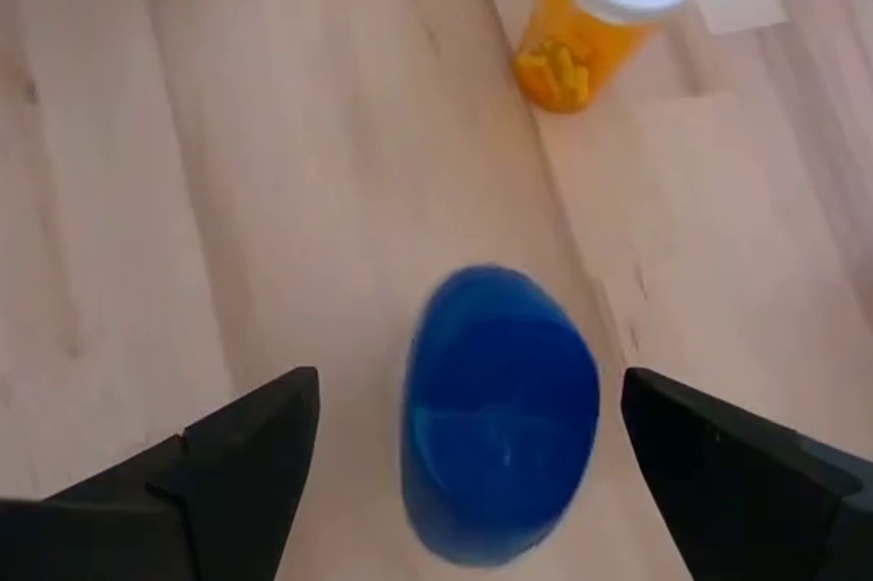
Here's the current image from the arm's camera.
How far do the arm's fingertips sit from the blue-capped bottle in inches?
Estimated at 0.3 inches.
